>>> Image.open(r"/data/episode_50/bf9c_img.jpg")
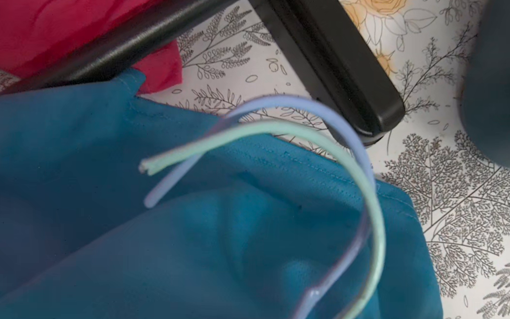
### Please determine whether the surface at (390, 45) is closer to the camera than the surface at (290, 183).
Nope.

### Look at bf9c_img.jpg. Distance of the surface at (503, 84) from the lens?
The depth of the surface at (503, 84) is 17.7 centimeters.

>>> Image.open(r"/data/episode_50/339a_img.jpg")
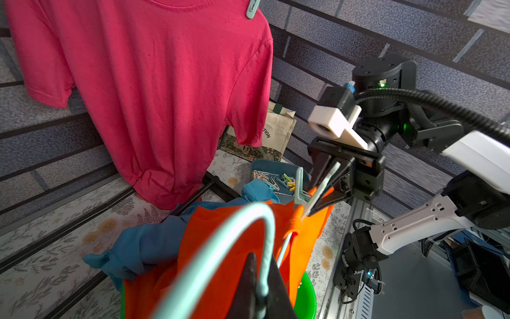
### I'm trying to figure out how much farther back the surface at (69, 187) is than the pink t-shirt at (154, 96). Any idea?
The depth offset of the surface at (69, 187) relative to the pink t-shirt at (154, 96) is 13.3 centimeters.

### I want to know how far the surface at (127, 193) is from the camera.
The surface at (127, 193) lies at roughly 54.1 centimeters from the camera.

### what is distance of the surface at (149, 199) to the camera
The surface at (149, 199) has a depth from the camera of 55.2 centimeters.

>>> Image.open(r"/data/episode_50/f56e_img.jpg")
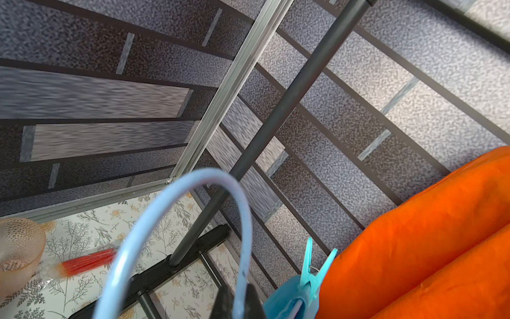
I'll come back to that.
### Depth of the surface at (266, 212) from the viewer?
The surface at (266, 212) sits 62.4 centimeters from the camera.

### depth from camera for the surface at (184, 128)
The depth at the surface at (184, 128) is 63.8 centimeters.

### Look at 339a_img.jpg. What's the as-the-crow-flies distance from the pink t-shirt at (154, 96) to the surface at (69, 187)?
From the pink t-shirt at (154, 96) to the surface at (69, 187) it is 40.7 centimeters.

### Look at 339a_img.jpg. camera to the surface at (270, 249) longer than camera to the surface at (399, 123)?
Nope.

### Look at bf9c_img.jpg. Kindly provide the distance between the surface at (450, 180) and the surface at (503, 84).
The vector from the surface at (450, 180) to the surface at (503, 84) has a length of 6.7 centimeters.

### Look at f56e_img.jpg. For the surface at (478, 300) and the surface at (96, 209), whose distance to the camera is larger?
Of the surface at (478, 300) and the surface at (96, 209), the more distant from the viewpoint is the surface at (96, 209).

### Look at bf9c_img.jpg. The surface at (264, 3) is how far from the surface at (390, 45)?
Between the surface at (390, 45) and the surface at (264, 3), the distance is 9.1 centimeters.

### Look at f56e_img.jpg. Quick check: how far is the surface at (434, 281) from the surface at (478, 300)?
Straight-line distance, the surface at (434, 281) to the surface at (478, 300): 4.1 centimeters.

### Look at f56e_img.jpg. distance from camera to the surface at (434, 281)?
The distance from the camera to the surface at (434, 281) is 30.7 centimeters.

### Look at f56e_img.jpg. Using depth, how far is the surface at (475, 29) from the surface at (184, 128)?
Taking depth into account, the surface at (475, 29) and the surface at (184, 128) are 58.3 centimeters apart.

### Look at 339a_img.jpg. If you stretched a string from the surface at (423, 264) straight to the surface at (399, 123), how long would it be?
The distance separating the surface at (423, 264) and the surface at (399, 123) is roughly 69.1 centimeters.

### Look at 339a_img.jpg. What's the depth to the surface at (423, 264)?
The surface at (423, 264) has a depth from the camera of 65.3 centimeters.

